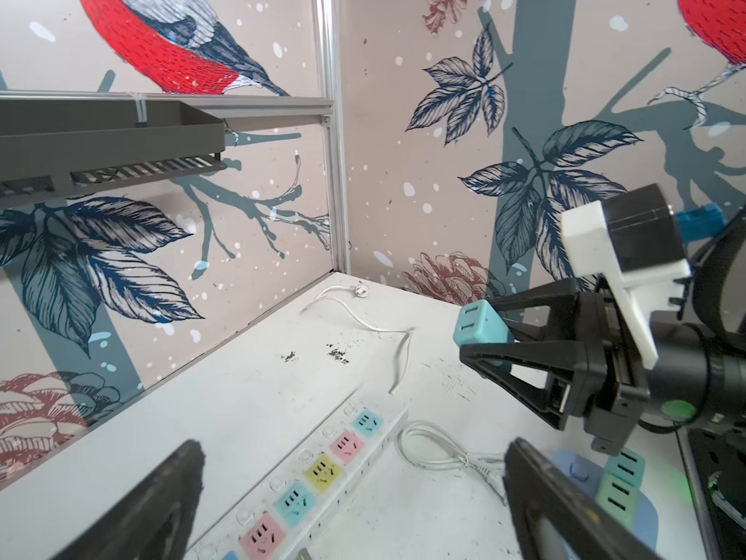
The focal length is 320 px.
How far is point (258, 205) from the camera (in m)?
0.71
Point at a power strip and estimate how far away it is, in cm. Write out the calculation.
Position in the image: (271, 526)
Endpoints: (278, 465), (328, 518)
Size in pixels = √((328 - 278)² + (518 - 465)²) = 73 px
Real size ≈ 7.9 cm
Distance = focal length · real size / size in pixels = 320 · 7.9 / 73 = 34.6 cm
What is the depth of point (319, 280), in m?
0.92
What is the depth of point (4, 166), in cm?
27.5
